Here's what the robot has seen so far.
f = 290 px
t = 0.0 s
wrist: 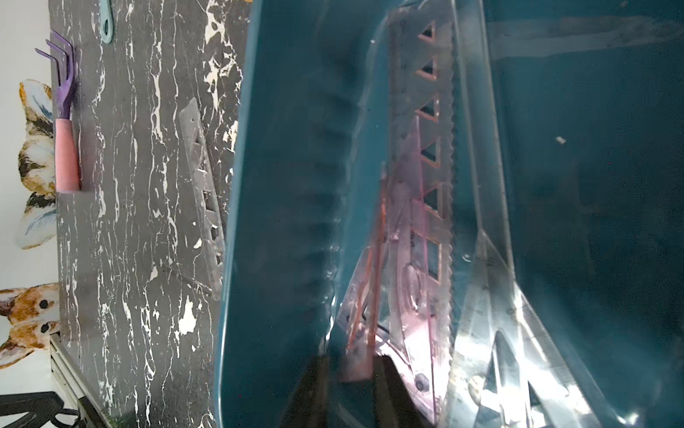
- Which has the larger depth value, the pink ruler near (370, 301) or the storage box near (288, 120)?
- The pink ruler is farther.
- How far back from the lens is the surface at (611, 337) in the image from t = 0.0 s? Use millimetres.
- Somewhere near 102 mm.
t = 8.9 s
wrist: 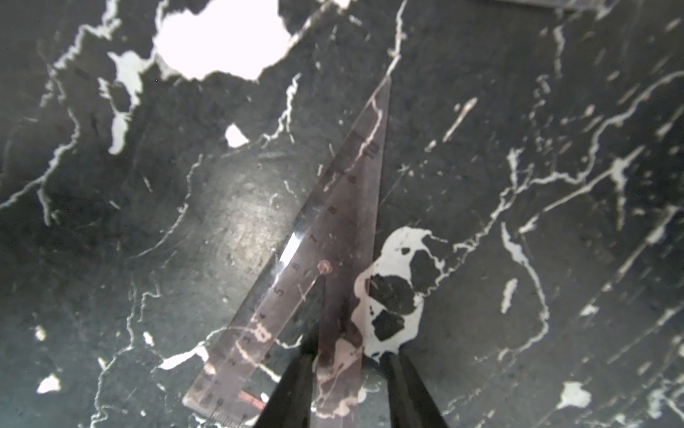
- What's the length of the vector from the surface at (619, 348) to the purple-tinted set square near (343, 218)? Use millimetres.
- About 97 mm apart.
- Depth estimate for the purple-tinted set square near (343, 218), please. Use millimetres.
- The camera is 86 mm from the purple-tinted set square near (343, 218).
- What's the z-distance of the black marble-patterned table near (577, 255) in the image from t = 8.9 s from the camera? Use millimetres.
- About 84 mm from the camera.
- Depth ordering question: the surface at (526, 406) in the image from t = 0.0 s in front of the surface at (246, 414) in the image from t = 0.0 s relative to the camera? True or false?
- true
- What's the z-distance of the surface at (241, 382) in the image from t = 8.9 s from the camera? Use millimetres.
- Around 104 mm.
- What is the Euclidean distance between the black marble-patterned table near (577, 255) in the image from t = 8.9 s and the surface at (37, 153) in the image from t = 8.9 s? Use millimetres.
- Around 160 mm, point to point.
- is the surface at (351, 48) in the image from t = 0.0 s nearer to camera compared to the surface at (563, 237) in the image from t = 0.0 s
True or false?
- false
